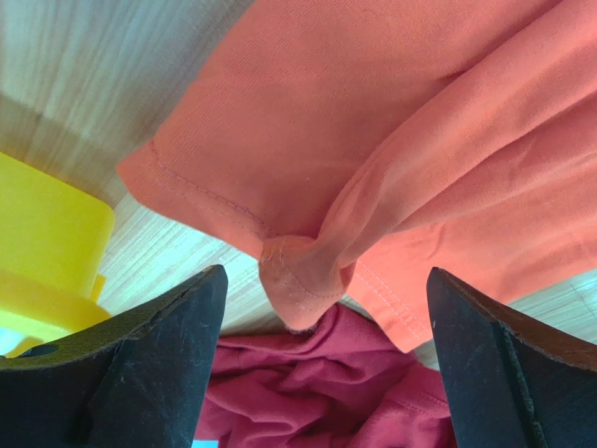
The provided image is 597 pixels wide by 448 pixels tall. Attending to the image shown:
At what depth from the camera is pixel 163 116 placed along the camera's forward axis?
0.139m

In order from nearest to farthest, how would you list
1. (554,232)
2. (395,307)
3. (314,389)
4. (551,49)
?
(551,49), (554,232), (395,307), (314,389)

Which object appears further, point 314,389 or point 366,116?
point 314,389

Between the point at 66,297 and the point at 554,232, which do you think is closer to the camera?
the point at 66,297

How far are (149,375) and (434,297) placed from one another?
0.093m

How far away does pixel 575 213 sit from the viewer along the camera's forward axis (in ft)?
0.531

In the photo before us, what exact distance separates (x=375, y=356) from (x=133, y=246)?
0.139 m

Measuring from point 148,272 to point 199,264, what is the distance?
27 mm

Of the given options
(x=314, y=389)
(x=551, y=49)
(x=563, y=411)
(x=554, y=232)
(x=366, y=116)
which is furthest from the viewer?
(x=314, y=389)

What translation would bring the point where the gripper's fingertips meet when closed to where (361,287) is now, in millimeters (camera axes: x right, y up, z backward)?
(21, -11, -50)

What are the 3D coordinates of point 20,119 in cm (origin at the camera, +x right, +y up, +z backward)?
(-9.2, 3.5, -14.1)

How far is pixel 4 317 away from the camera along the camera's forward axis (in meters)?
0.111

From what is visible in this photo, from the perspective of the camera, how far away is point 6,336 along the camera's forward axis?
165mm

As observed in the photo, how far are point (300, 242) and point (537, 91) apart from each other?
0.092 m

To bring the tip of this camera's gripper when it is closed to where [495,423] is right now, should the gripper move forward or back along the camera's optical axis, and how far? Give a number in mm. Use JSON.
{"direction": "back", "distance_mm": 63}

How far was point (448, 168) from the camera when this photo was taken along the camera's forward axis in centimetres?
13.3

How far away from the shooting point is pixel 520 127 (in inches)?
4.95

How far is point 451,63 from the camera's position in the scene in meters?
0.119

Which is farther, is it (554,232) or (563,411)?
(554,232)

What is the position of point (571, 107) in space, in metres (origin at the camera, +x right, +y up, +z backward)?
(0.090, 0.039, -0.126)

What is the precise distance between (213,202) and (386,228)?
0.064 m

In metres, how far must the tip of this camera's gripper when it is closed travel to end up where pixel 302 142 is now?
0.050

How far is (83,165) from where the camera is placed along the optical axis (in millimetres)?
155

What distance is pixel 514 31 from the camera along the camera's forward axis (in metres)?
0.111

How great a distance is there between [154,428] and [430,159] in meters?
0.107

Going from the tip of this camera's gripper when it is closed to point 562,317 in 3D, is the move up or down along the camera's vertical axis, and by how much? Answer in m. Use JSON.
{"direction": "down", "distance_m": 0.035}

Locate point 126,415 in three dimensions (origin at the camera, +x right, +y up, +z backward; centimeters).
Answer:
(-3.3, -3.7, -7.9)
